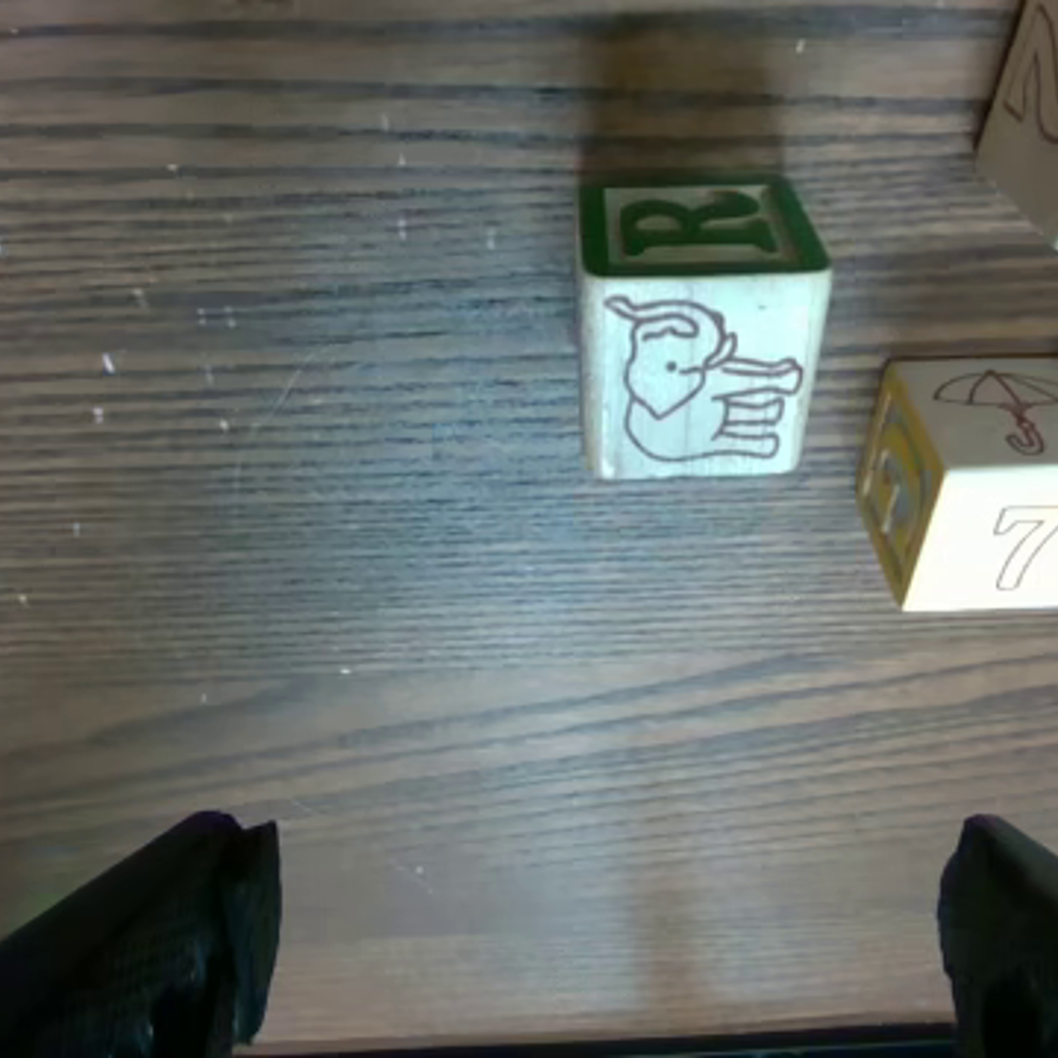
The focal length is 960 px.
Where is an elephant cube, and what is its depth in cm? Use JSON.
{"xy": [706, 274], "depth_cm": 11.2}
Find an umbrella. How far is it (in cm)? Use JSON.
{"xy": [980, 392], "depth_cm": 14.6}
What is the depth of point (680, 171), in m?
0.133
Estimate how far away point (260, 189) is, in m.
0.133
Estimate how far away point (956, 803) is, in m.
0.242
